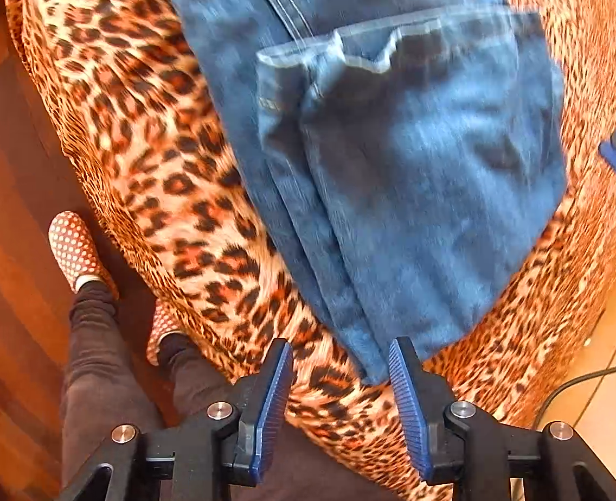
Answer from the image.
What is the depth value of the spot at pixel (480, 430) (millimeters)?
59 mm
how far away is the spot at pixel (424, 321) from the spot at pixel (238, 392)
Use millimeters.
79 mm
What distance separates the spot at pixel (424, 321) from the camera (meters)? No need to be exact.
0.12 m
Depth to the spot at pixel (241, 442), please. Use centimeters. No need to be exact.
6 cm
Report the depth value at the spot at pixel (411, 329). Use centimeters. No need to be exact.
12 cm
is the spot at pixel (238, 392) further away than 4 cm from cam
yes
